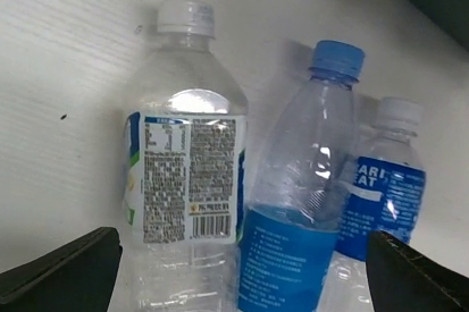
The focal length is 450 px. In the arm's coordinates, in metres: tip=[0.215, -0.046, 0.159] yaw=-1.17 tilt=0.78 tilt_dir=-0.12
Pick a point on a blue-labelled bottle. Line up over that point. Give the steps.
Blue-labelled bottle: at (390, 182)
Going straight down, the gripper lands at: (168, 185)
Offset right in the picture ≈ 0.151 m
Offset up in the picture ≈ -0.013 m
Picture right, in the arm's axes = (cos(yaw), sin(yaw)) = (cos(-1.17), sin(-1.17)) = (0.390, -0.921)
Picture up, in the arm's axes = (-sin(yaw), cos(yaw)) = (0.921, 0.390)
Move = offset right * picture right + offset up * picture up = 0.151 * (0.390, -0.921) + (-0.013) * (0.921, 0.390) = (0.047, -0.144) m
Target = tip + move = (0.215, -0.046) + (0.047, -0.144) = (0.262, -0.190) m
Distance to move = sqrt(0.047^2 + (-0.144)^2) = 0.151 m
Lined up before moving (within 0.02 m)? 0.151 >= 0.02, so no
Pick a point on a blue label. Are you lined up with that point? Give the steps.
Blue label: at (285, 258)
Going straight down, the gripper lands at: (168, 185)
Offset right in the picture ≈ 0.072 m
Offset up in the picture ≈ -0.053 m
Picture right, in the arm's axes = (cos(yaw), sin(yaw)) = (cos(-1.17), sin(-1.17)) = (0.390, -0.921)
Picture up, in the arm's axes = (-sin(yaw), cos(yaw)) = (0.921, 0.390)
Move = offset right * picture right + offset up * picture up = 0.072 * (0.390, -0.921) + (-0.053) * (0.921, 0.390) = (-0.021, -0.087) m
Target = tip + move = (0.215, -0.046) + (-0.021, -0.087) = (0.194, -0.133) m
Distance to move = sqrt((-0.021)^2 + (-0.087)^2) = 0.089 m
Lined up (within 0.02 m)? 0.089 >= 0.02, so no
